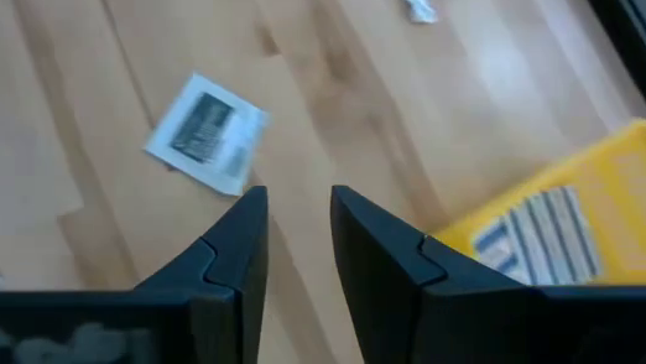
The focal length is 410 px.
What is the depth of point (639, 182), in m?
0.24
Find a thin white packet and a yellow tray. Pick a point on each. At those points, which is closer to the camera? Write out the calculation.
Thin white packet: pixel (207, 133), depth ≈ 22.1 cm
Yellow tray: pixel (616, 172), depth ≈ 24.8 cm
Depths: 22.1 < 24.8
Closer: thin white packet
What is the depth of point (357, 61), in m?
0.26
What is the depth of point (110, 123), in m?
0.21
